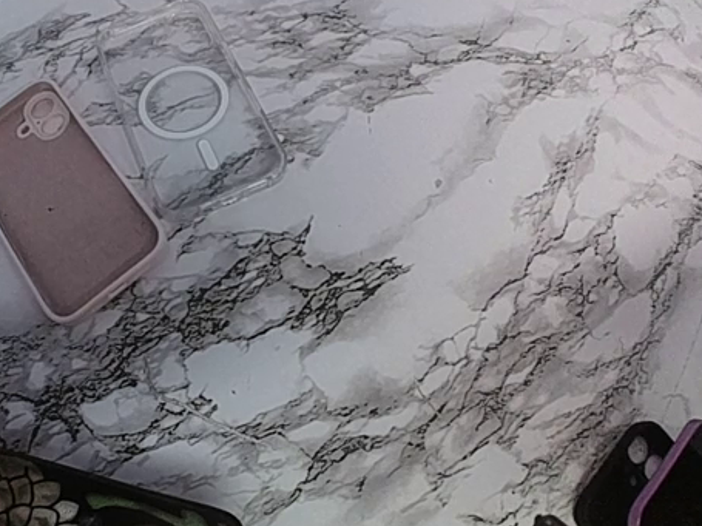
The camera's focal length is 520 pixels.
Q: What's farther from the viewpoint: the spot at (x=563, y=30) or the spot at (x=133, y=230)?
A: spot at (x=563, y=30)
Q: distance camera the spot at (x=187, y=256)
I need it in centimeters. Leave out the unit.
A: 26.0
Q: Let me know the depth of the spot at (x=48, y=306). I need it in centimeters. Leave out the unit.
A: 23.9
Q: Depth of the spot at (x=560, y=64) from the viewer in centimeters? Leave out the unit.
A: 35.0
Q: Along the viewing direction, how far away is the spot at (x=642, y=315) in centimeters? Leave out the unit.
A: 29.1
Q: how far away is the spot at (x=111, y=219) from the camera in this shot
I need it in centimeters. Leave out the unit.
A: 25.9
